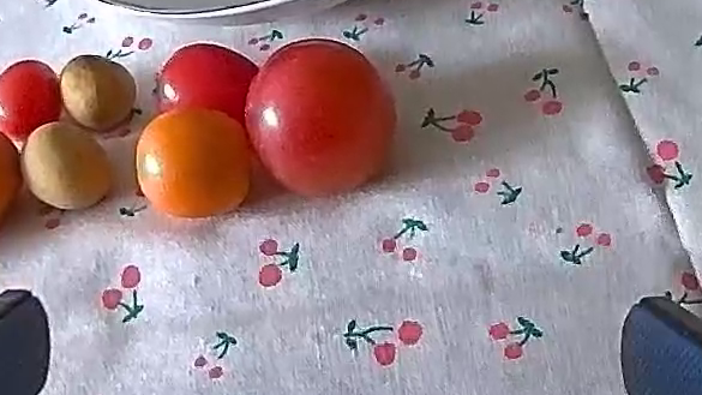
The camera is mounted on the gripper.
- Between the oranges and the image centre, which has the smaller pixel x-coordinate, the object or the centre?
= the object
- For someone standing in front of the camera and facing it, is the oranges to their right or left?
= right
